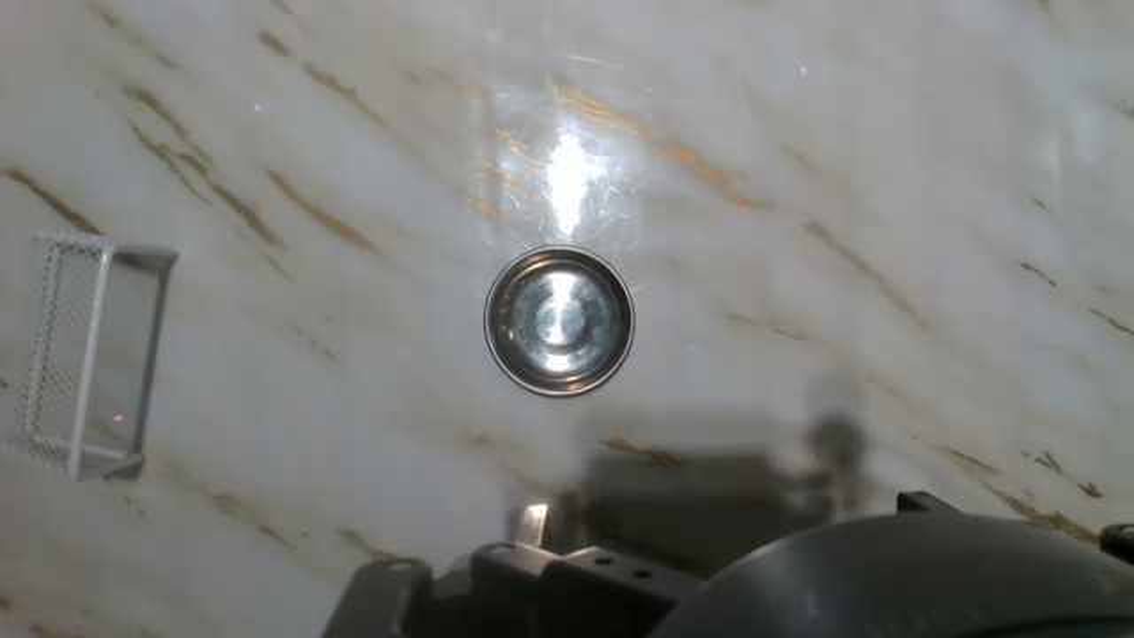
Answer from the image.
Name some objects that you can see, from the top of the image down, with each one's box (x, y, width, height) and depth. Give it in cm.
white mesh basket: [2, 234, 175, 244], 37.0 cm
round metal bowl: [485, 246, 149, 151], 42.5 cm

